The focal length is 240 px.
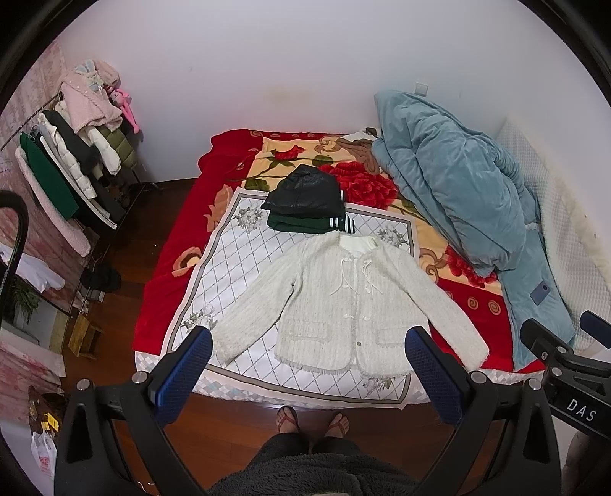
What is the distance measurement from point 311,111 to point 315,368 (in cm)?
135.6

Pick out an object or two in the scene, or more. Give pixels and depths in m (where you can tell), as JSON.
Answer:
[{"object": "white knitted jacket", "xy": [336, 301], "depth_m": 0.722}, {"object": "loaded clothes rack", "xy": [76, 153]}, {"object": "red floral blanket", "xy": [172, 237], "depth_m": 0.830}, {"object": "white patterned cloth", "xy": [237, 260], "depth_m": 0.796}, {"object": "bunched blue quilt", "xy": [458, 191], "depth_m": 0.780}]

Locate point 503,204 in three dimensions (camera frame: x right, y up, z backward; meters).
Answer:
(0.820, 0.239, -0.705)

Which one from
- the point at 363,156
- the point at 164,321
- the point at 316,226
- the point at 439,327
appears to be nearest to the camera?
the point at 439,327

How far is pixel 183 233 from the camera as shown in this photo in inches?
33.24

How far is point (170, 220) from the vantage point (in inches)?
58.40

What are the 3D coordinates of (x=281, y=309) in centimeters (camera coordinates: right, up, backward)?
(-9.2, -15.2, -70.6)

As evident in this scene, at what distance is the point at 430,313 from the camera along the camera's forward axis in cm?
53.8

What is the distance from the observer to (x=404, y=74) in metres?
0.942

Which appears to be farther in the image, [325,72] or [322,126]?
[322,126]

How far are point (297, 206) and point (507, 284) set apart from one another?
94.6 cm

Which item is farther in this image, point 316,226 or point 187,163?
point 187,163

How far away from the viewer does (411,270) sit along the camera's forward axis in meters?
0.740

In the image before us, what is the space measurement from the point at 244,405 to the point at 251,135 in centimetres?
148.7

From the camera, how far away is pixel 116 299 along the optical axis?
117.2cm

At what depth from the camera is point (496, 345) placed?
2.013ft

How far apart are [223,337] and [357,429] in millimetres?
853

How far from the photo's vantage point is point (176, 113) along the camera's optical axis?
3.653 feet
